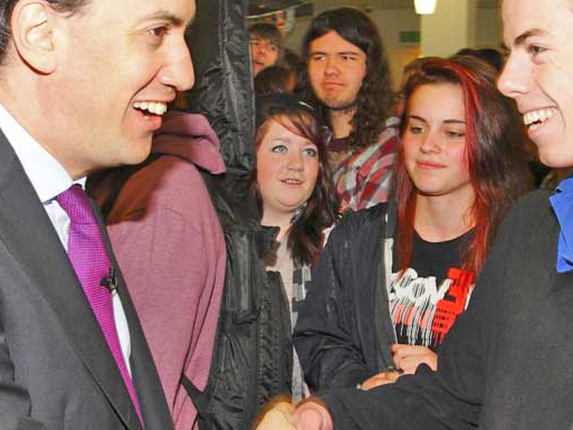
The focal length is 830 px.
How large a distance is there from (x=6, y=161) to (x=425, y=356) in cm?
127

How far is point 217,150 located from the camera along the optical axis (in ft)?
7.52

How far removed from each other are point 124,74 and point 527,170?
1483mm

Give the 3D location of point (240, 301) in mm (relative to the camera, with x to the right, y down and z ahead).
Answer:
(-129, 245, 2361)

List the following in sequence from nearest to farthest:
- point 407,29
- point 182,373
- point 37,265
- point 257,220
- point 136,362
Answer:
point 37,265 < point 136,362 < point 182,373 < point 257,220 < point 407,29

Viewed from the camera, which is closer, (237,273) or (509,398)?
(509,398)

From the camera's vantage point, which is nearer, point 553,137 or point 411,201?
point 553,137

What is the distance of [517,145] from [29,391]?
5.69ft

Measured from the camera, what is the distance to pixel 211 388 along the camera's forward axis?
2278mm

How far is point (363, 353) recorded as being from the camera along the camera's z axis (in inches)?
94.3

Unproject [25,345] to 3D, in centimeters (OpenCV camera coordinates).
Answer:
(-35, 18, 114)

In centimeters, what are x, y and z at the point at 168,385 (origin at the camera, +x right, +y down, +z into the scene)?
(-29, 43, 206)

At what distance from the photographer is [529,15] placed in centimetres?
138

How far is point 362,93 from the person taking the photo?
3814 millimetres

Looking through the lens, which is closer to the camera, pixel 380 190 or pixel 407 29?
pixel 380 190

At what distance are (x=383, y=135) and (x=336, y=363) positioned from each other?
1.10m

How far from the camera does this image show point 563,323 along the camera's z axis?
1.26 meters

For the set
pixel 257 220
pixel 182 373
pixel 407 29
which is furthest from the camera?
pixel 407 29

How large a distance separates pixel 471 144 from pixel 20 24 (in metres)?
1.45

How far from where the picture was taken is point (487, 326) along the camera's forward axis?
1.53 m

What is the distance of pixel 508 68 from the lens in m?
1.42

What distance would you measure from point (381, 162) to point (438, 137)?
1.71 ft

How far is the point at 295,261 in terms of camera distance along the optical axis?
284cm
